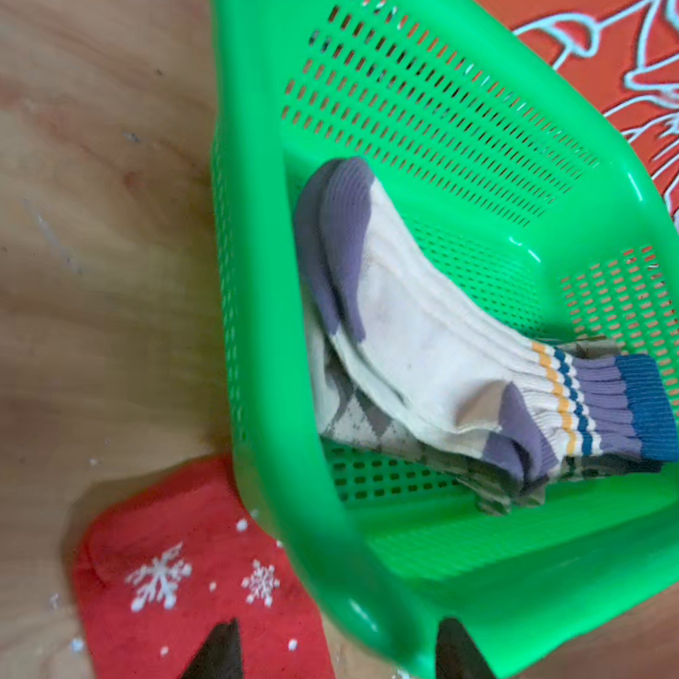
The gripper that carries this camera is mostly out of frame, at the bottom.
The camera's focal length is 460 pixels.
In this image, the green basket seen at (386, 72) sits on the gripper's right.
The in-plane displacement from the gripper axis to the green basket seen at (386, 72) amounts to 3 centimeters right and 11 centimeters up.
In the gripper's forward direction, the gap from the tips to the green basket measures 21 centimeters.
